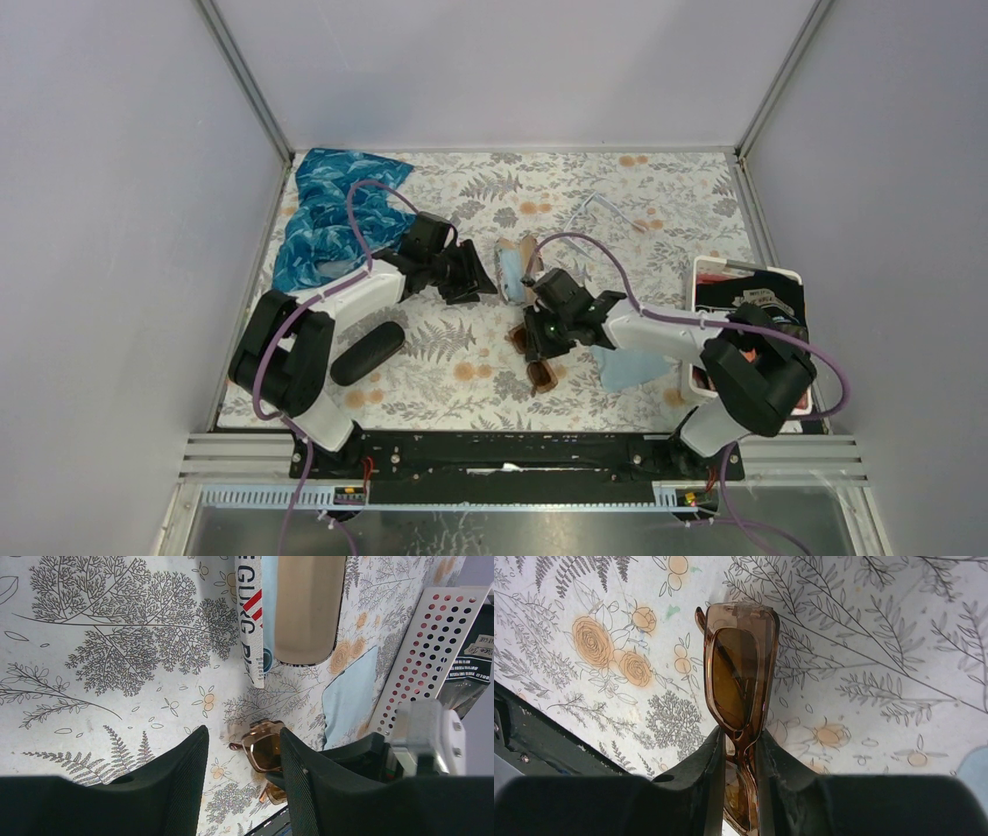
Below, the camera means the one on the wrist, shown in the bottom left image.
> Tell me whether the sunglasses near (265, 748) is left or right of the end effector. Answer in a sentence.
That's right.
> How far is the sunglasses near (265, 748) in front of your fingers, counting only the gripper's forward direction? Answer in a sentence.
That'd be 1.5 in.
